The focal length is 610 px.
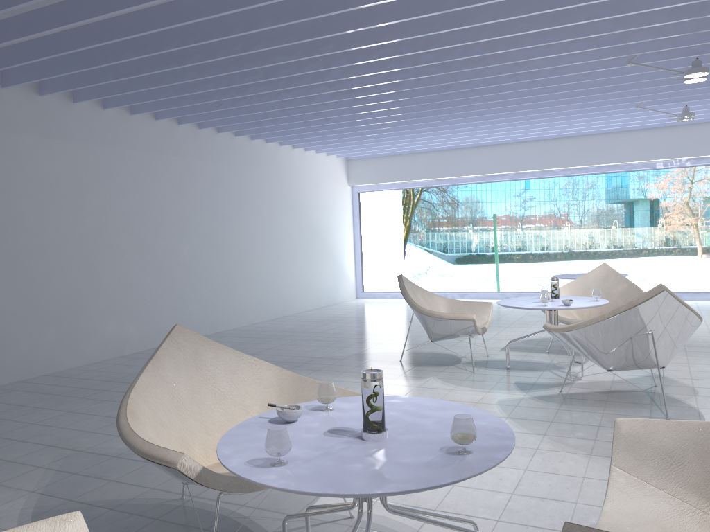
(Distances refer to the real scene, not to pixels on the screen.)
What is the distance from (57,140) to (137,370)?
7.25 ft

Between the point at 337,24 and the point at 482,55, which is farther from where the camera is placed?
the point at 482,55

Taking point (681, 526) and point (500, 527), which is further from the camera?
point (500, 527)

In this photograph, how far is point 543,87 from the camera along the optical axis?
20.4 ft

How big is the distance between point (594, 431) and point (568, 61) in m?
3.20

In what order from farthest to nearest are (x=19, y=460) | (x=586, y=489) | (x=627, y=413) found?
1. (x=627, y=413)
2. (x=19, y=460)
3. (x=586, y=489)

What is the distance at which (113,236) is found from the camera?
6.13m

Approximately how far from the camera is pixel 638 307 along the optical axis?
348 cm

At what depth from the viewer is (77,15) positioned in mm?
3694

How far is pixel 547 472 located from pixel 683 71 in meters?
4.53

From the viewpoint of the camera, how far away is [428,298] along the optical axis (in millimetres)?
5438

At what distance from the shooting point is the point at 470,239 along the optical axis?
11691 millimetres

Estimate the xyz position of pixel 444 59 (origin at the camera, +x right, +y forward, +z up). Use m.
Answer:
(0.70, 4.86, 1.64)

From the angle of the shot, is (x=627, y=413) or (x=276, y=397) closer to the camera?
(x=276, y=397)

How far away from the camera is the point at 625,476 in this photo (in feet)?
6.02

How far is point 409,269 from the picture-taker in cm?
1228

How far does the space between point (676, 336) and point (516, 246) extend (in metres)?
7.79

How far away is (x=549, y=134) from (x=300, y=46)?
17.5 feet

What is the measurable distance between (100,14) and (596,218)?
9102 millimetres

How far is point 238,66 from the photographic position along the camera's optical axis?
16.0 feet

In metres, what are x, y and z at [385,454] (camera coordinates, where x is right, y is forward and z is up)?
(0.08, 1.56, -0.48)

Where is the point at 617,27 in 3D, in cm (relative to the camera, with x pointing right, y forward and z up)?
(184, 430, 167)

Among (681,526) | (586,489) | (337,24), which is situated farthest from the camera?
(337,24)
